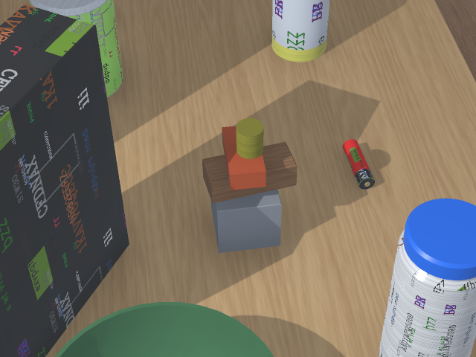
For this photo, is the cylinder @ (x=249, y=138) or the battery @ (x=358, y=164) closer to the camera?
the cylinder
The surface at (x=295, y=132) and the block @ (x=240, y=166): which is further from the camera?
the surface at (x=295, y=132)
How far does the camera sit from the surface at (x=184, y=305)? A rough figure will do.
62 cm
